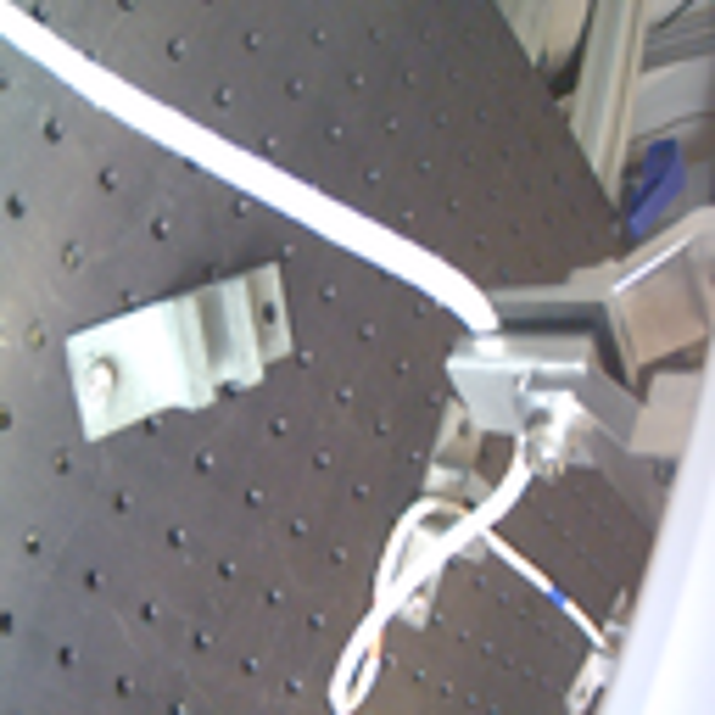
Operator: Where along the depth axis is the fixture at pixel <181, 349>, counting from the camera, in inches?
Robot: 7 in
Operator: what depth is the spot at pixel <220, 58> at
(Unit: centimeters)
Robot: 22 cm
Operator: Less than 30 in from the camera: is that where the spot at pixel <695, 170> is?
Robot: yes
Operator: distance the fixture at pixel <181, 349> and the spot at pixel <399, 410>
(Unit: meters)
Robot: 0.12 m
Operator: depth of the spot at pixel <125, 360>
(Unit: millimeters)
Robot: 200 mm
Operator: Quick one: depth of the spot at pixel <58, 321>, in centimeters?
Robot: 19 cm
